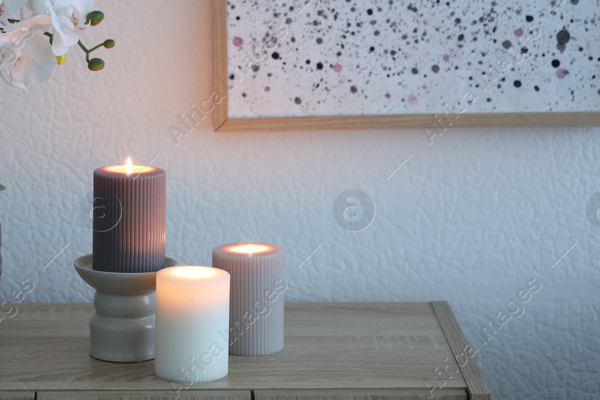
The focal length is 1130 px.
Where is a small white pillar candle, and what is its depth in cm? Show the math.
Location: (191, 324)
Edges: (189, 381), (194, 266)
Span in the image = sqrt((194 - 189)^2 + (381 - 266)^2) = 115 px
Real span ≈ 10.7 cm
Depth = focal length * real span / span in the image = 1130 * 10.7 / 115 = 105.1 cm
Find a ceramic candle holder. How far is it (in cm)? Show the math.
Location: (121, 312)
Edges: (92, 255), (129, 362)
Span in the image = sqrt((129 - 92)^2 + (362 - 255)^2) = 113 px
Real span ≈ 11.0 cm
Depth = focal length * real span / span in the image = 1130 * 11.0 / 113 = 110.0 cm
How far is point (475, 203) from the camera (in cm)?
131.8
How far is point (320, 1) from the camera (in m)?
1.29
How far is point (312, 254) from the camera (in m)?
1.32
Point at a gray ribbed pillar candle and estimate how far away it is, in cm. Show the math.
Location: (254, 296)
Edges: (249, 244), (260, 354)
Span in the image = sqrt((260 - 249)^2 + (354 - 244)^2) = 111 px
Real span ≈ 11.0 cm
Depth = focal length * real span / span in the image = 1130 * 11.0 / 111 = 112.0 cm
